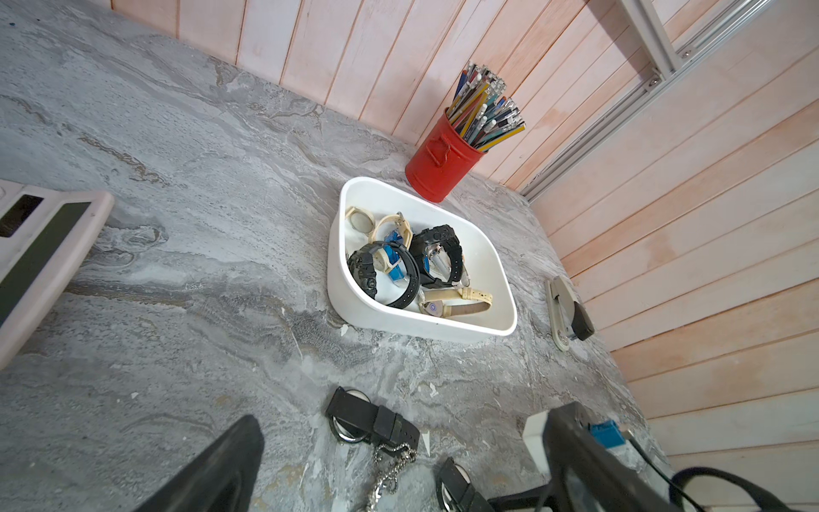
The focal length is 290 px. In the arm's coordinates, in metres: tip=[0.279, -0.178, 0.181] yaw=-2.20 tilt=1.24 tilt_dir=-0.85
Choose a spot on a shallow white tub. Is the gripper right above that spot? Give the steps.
Shallow white tub: at (390, 319)
Going straight down, the gripper lands at: (276, 477)
Gap right in the picture: about 0.061 m
Gap up in the picture: about 0.114 m
Picture right, in the arm's axes = (cos(yaw), sin(yaw)) = (cos(-2.20), sin(-2.20)) = (-0.589, -0.808)
Picture up, in the arm's axes = (-sin(yaw), cos(yaw)) = (0.808, -0.589)
Move = gap right * picture right + gap up * picture up = 0.061 * (-0.589, -0.808) + 0.114 * (0.808, -0.589) = (0.056, -0.116) m
Goal = tip + move = (0.279, -0.178) + (0.056, -0.116) = (0.335, -0.294) m
Distance to move = sqrt(0.056^2 + (-0.116)^2) = 0.129 m
Lined up (within 0.02 m)? 0.129 >= 0.02, so no
